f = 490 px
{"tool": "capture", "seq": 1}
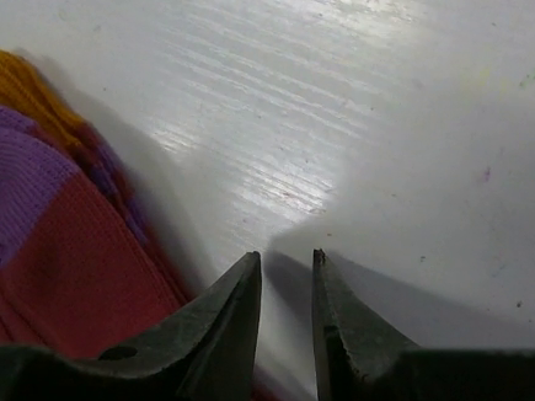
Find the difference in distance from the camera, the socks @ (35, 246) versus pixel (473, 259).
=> around 2.8 cm
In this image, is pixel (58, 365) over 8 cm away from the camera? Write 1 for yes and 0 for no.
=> 0
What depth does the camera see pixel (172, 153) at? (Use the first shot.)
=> around 16.2 cm
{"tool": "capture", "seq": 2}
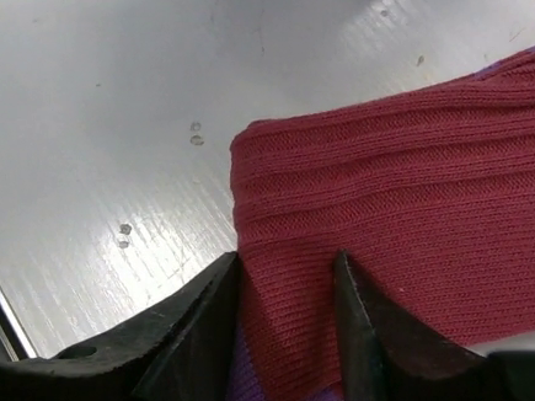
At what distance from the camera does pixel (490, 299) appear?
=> around 13.0 cm
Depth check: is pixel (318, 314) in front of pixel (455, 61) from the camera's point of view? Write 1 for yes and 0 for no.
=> 1
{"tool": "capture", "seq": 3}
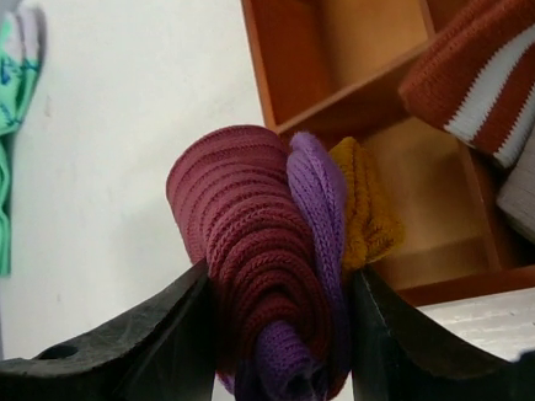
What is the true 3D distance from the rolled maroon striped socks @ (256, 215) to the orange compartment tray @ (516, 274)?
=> around 8.2 cm
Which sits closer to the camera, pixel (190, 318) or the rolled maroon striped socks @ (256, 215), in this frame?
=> pixel (190, 318)
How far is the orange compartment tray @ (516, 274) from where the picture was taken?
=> around 14.3 cm
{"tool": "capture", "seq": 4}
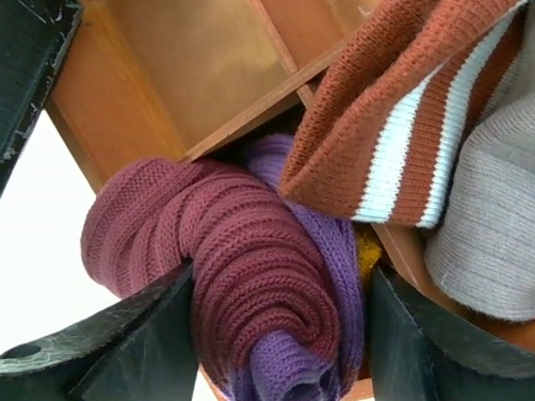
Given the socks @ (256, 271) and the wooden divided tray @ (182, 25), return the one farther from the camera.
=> the wooden divided tray
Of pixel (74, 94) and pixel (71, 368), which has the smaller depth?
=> pixel (71, 368)
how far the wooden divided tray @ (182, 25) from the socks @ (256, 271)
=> around 10.4 cm
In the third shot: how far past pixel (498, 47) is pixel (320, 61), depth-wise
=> around 12.0 cm
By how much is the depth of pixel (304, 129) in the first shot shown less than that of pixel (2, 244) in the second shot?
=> 2.6 cm
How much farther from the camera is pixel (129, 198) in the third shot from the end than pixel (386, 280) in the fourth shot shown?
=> 5.4 cm
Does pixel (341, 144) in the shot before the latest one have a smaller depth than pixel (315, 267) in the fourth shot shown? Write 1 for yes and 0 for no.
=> 0
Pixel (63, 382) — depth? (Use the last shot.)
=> around 6.3 cm
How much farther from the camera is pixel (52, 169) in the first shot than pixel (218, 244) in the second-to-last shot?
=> 2.1 cm
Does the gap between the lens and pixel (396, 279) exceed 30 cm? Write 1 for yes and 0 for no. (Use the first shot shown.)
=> 0
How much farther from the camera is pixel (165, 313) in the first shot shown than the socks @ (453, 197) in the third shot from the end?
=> 2.5 cm
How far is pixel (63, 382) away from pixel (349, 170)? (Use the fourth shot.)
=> around 7.3 cm
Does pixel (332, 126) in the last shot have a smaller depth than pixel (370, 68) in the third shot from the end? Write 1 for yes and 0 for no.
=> 1
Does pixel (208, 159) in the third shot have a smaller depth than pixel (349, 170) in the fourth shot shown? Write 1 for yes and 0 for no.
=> 0
